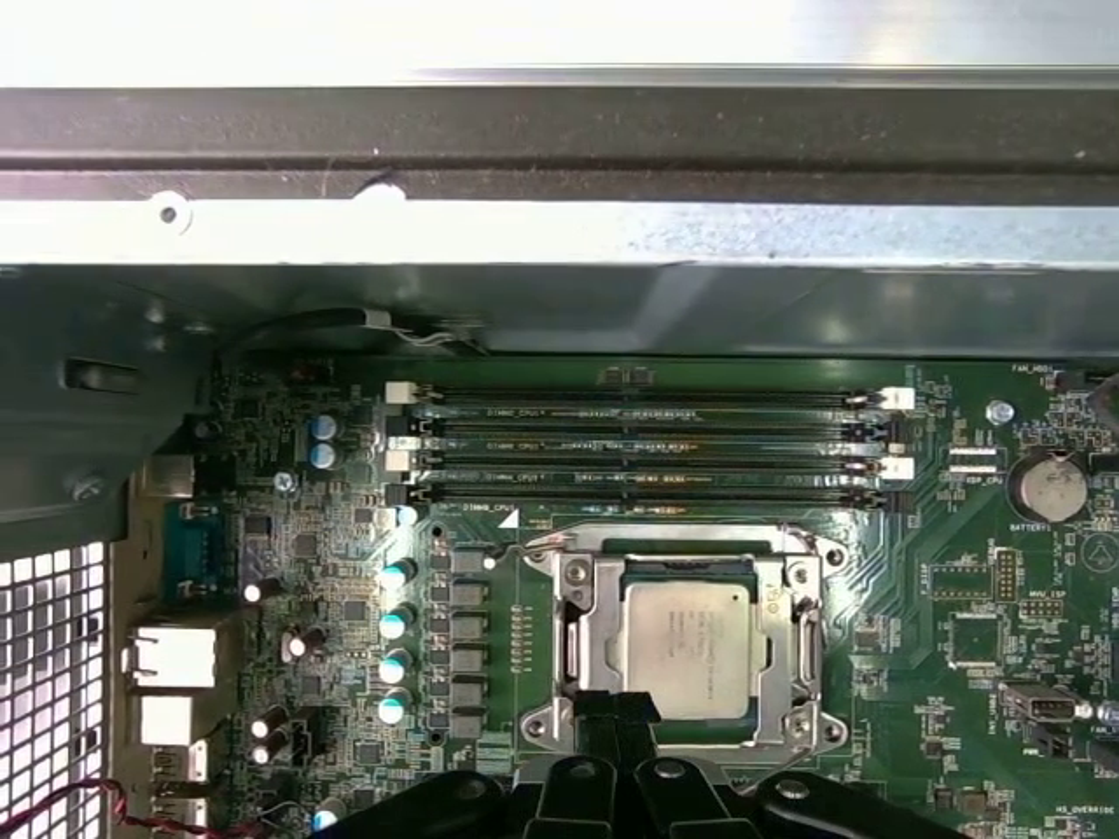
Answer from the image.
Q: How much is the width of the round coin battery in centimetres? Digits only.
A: 2.4
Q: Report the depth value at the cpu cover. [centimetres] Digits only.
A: 21.4
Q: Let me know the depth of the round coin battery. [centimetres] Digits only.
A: 21.2
